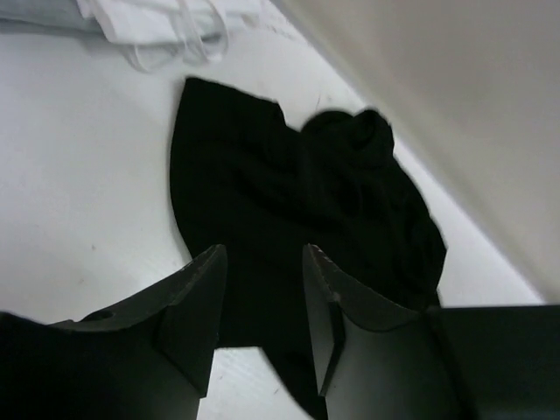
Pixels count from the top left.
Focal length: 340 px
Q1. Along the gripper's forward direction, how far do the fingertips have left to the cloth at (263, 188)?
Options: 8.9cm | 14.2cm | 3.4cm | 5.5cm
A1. 14.2cm

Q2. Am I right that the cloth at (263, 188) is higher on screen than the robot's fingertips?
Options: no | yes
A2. yes

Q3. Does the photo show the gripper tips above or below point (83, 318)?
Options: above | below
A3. above

